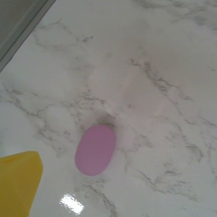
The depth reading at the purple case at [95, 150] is 8 in.
